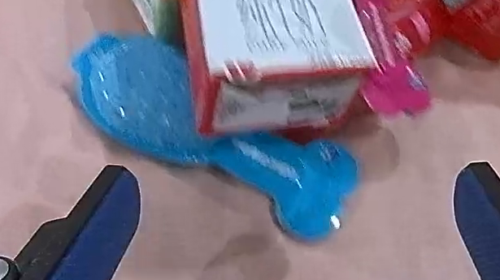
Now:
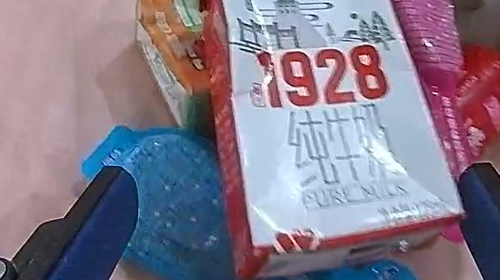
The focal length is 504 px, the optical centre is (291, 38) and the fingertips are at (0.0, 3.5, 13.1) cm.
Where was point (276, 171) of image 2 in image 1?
[228, 27]
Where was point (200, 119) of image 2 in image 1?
[170, 26]
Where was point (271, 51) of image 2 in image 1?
out of view
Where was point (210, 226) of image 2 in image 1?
[177, 104]
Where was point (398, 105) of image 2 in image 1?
out of view
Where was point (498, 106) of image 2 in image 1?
[423, 22]
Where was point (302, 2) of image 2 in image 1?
out of view
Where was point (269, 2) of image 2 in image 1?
out of view
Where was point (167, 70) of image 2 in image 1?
out of view
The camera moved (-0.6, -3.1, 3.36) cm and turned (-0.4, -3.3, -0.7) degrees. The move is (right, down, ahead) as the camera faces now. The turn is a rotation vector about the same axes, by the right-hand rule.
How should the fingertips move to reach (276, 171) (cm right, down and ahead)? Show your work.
Match in image 1: (228, 27)
Lens distortion: small
Without the rotation = (228, 27) rotated by (0.4, 3.3, 0.7) degrees = (257, 23)
Disparity in y = 23 − 171 = -148 px
Pixels from centre = 23 − 38 = -15 px
Depth = (focal length × move down − pixels from centre × move ahead) ÷ disparity = (504 × (-3.1) − (-15) × 3.36) ÷ (-148) = (-1562.4 − (-50.4)) ÷ (-148) = -1512 ÷ (-148) = 10.2 cm
Right of the camera = (x − centre x) × depth ÷ focal length = (276 − 291) × 10.2 ÷ 504 = -0.3 cm
Down from the camera = (y − centre y) × depth ÷ focal length = (171 − 38) × 10.2 ÷ 504 = 2.7 cm
Offset = (right, down, depth) − fingertips = (-0.3, 2.7, 10.2) − (0.0, 3.5, 13.1) = (-0.3, -0.8, -2.9) cm
Would closing now pinch that exact spot? maybe
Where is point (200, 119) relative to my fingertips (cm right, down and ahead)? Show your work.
Match in image 1: (170, 26)
Lens distortion: small
Without the rotation = (170, 26) rotated by (0.4, 3.3, 0.7) degrees = (200, 21)
Disparity in y = 21 − 119 = -98 px
Pixels from centre = 21 − 38 = -17 px
Depth = (focal length × move down − pixels from centre × move ahead) ÷ disparity = (504 × (-3.1) − (-17) × 3.36) ÷ (-98) = (-1562.4 − (-57.12)) ÷ (-98) = -1505.28 ÷ (-98) = 15.4 cm
Right of the camera = (x − centre x) × depth ÷ focal length = (200 − 291) × 15.4 ÷ 504 = -2.8 cm
Down from the camera = (y − centre y) × depth ÷ focal length = (119 − 38) × 15.4 ÷ 504 = 2.5 cm
Offset = (right, down, depth) − fingertips = (-2.8, 2.5, 15.4) − (0.0, 3.5, 13.1) = (-2.8, -1.0, 2.3) cm
Would closing now pinch that exact spot? no
